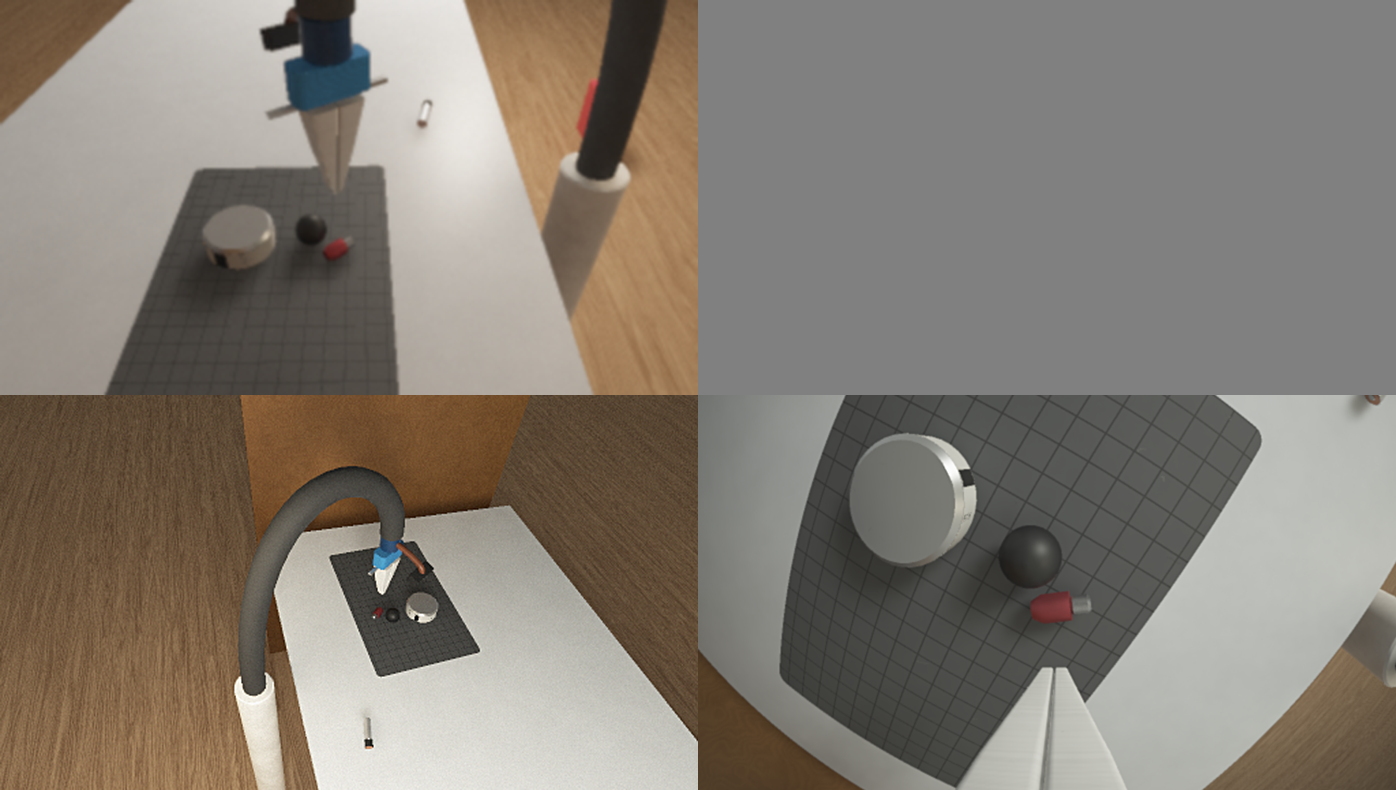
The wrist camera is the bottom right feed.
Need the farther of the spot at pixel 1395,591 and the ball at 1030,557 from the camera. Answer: The spot at pixel 1395,591.
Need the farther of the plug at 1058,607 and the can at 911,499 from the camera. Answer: The plug.
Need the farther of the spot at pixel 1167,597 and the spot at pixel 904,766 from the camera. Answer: The spot at pixel 904,766.
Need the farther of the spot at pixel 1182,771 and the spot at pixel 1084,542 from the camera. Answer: The spot at pixel 1182,771.
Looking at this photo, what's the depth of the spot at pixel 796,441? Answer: ~221 mm.
